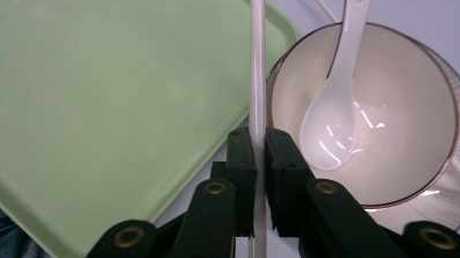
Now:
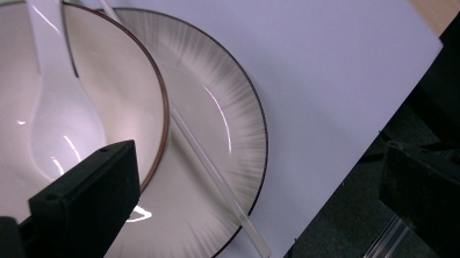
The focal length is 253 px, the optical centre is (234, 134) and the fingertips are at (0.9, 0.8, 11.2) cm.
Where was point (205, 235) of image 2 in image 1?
[436, 214]
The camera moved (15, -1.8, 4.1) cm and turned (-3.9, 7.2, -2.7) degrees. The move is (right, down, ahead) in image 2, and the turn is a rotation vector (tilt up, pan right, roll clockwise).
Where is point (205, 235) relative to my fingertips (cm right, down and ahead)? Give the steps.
In image 1: (436, 214)
Lens distortion: small
Without the rotation = (436, 214) rotated by (3.9, -7.2, 2.7) degrees = (382, 197)
Shift in x = 382 − 205 = 177 px
Pixels from centre = 382 − 234 = 148 px
Depth = (focal length × move right − pixels from centre × move ahead) / shift = (253 × 15 − 148 × 4.1) / 177 = (3795 − 606.8) / 177 = 3188.2 / 177 = 18.0 cm
Right of the camera = (x − centre x) × depth / focal length = (205 − 234) × 18.0 / 253 = -2.1 cm
Down from the camera = (y − centre y) × depth / focal length = (235 − 134) × 18.0 / 253 = 7.2 cm
Offset = (right, down, depth) − fingertips = (-2.1, 7.2, 18.0) − (0.9, 0.8, 11.2) = (-3.0, 6.4, 6.8) cm
Between the fingers? no
